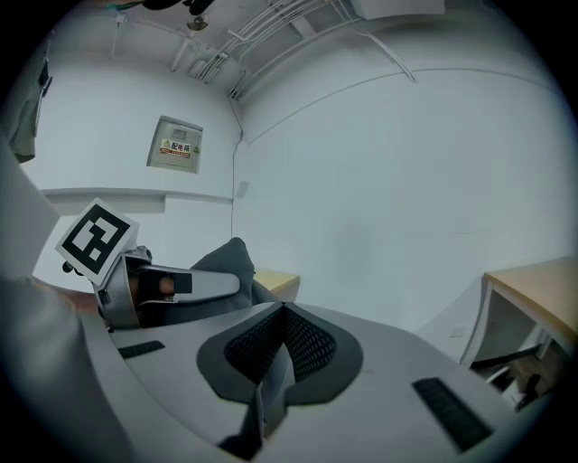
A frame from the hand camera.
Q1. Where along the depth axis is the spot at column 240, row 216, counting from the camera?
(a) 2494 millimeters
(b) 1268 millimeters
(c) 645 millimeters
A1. b

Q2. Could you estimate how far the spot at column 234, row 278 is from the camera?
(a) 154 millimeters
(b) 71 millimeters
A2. a

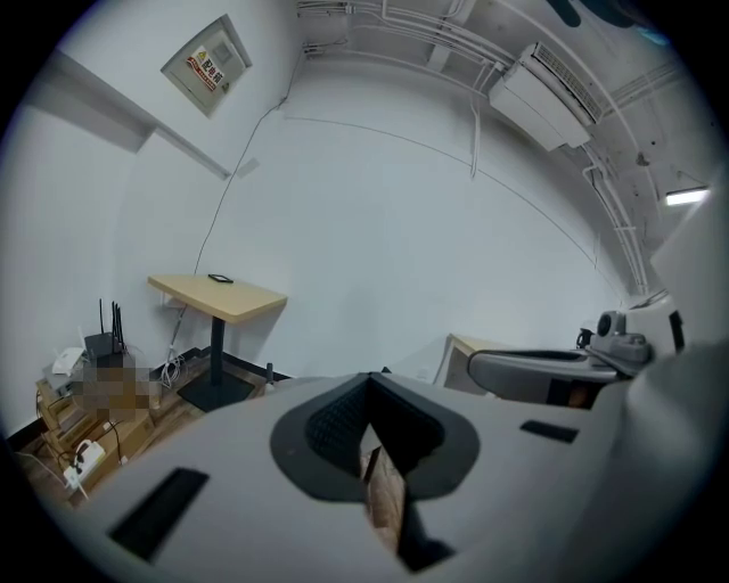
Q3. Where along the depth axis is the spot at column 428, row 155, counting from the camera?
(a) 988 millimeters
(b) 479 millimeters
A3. a

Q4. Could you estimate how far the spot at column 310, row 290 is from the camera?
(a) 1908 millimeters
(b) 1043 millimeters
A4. b

